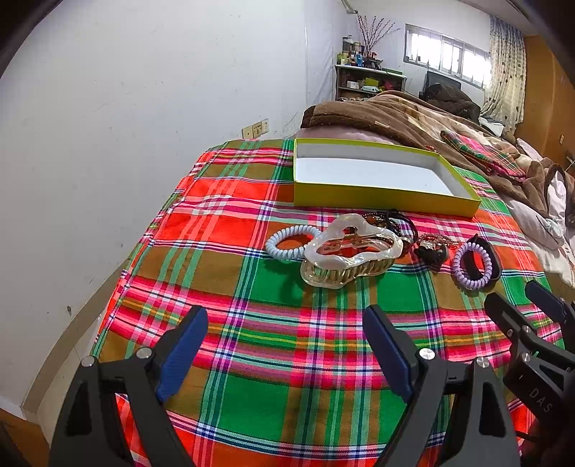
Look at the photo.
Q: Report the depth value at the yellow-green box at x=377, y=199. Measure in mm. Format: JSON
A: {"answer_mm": 242}
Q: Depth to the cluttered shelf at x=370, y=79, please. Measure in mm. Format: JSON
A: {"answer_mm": 1689}
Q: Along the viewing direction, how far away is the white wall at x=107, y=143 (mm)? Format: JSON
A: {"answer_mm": 516}
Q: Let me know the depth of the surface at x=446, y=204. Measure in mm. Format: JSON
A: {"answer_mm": 233}
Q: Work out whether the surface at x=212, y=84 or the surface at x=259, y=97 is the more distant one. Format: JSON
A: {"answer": "surface at x=259, y=97"}
